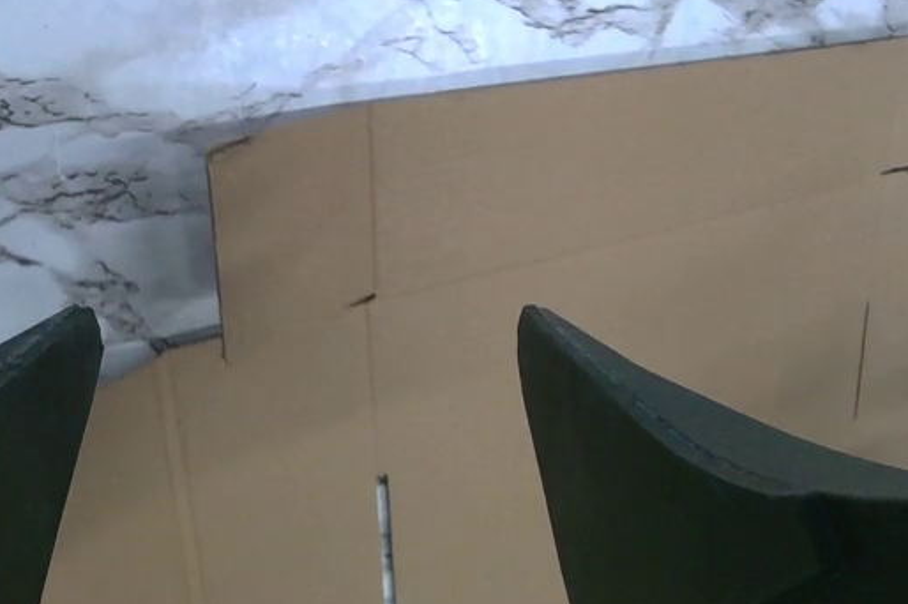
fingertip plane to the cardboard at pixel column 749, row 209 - 4.4 inches.
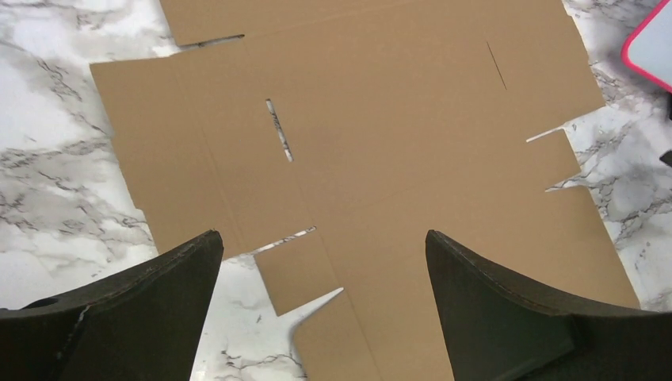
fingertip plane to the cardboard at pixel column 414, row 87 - 9.0 inches.
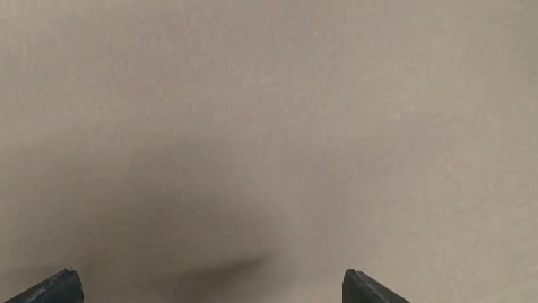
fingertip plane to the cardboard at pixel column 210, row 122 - 1.7 inches.
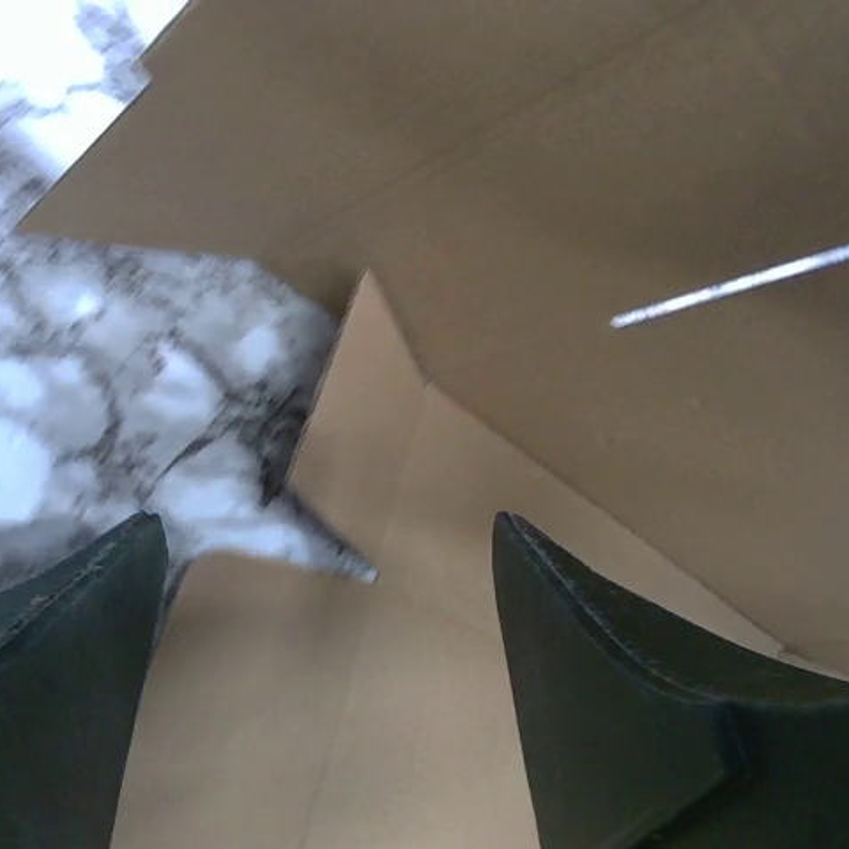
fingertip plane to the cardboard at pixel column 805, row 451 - 2.0 inches.
